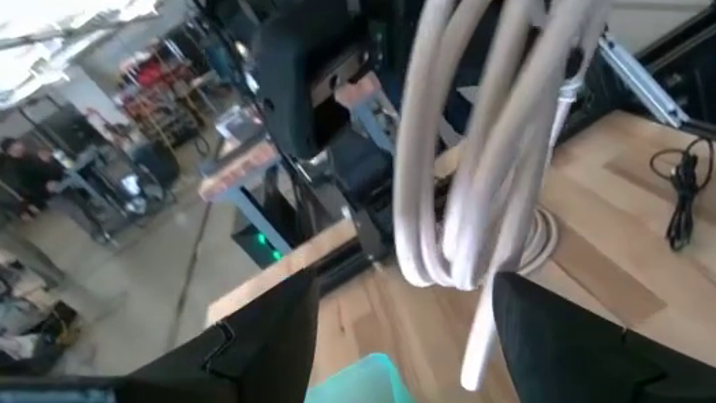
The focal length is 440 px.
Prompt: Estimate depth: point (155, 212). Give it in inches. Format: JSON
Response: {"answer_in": 188.0}

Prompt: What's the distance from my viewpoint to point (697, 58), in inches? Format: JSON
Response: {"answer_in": 24.4}

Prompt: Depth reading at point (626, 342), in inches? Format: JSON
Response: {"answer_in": 2.6}

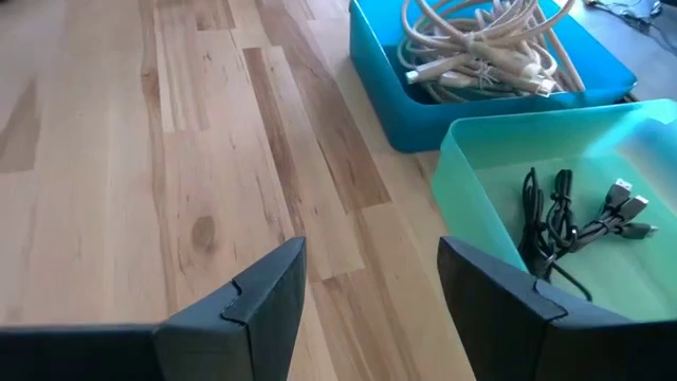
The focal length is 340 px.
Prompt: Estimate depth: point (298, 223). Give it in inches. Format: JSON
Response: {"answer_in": 10.7}

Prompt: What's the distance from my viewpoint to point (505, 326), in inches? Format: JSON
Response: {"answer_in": 2.8}

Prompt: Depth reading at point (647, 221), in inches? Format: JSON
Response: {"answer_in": 12.6}

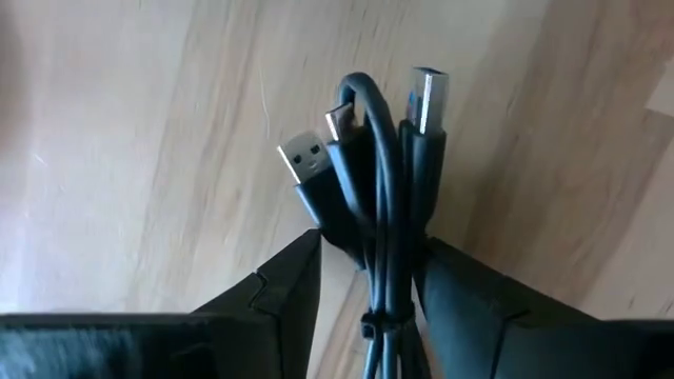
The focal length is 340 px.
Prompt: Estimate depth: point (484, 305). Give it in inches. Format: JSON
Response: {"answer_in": 2.5}

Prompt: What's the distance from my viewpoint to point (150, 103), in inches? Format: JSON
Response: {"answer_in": 4.0}

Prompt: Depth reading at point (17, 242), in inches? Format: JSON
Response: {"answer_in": 4.7}

